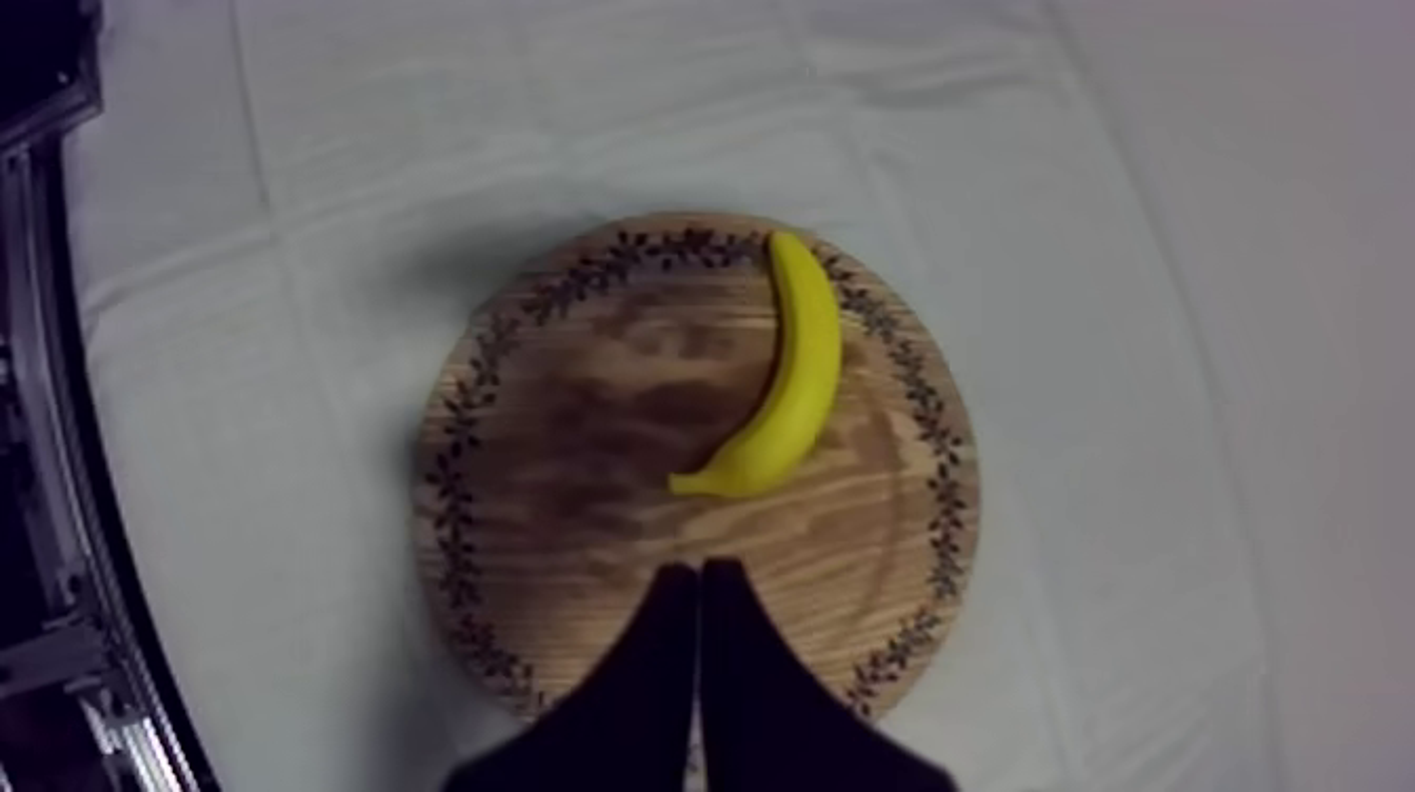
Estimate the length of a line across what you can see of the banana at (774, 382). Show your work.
Physical size ≈ 12.9 cm
Edge pixels: (727, 498), (822, 269)
Size in the image = √((822 − 727)² + (498 − 269)²) = 248 px
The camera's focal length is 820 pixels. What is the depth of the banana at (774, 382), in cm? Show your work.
Distance from the camera = focal length × physical size ÷ size in the image = 820 × 12.9 ÷ 248 = 42.7 cm
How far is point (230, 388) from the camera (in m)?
0.378
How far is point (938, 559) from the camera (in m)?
0.447
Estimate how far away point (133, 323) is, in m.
0.366
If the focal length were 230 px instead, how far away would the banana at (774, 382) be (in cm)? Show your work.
Distance from the camera = focal length × physical size ÷ size in the image = 230 × 12.9 ÷ 248 = 12.0 cm
